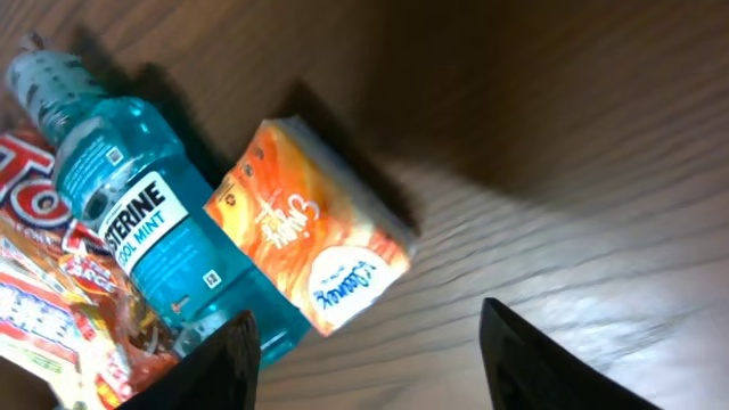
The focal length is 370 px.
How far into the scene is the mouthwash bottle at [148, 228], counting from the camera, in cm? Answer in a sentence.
The distance between the lens and the mouthwash bottle at [148, 228] is 15.2 centimeters.
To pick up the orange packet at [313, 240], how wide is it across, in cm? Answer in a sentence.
The real-world width of the orange packet at [313, 240] is close to 7.0 centimeters.
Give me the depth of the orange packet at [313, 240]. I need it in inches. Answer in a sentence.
The distance from the camera to the orange packet at [313, 240] is 5.1 inches.
